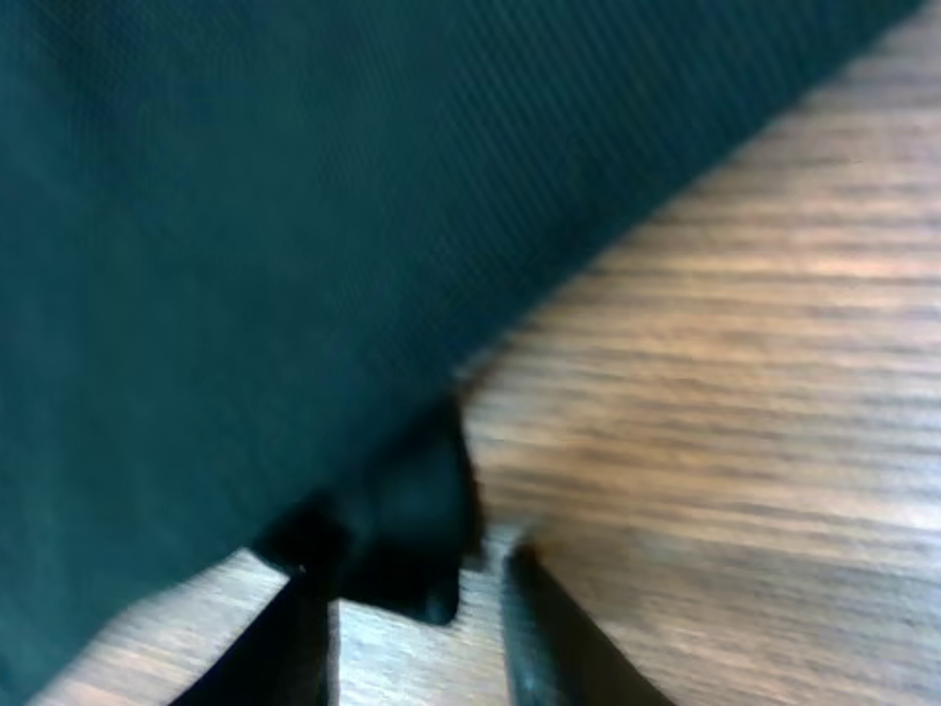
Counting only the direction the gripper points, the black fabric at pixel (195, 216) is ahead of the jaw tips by 0.8 cm.
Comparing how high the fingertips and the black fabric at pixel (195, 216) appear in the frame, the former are lower.
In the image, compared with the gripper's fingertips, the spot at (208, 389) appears higher.
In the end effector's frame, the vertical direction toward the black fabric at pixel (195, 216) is up.
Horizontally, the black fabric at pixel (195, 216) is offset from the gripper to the left.
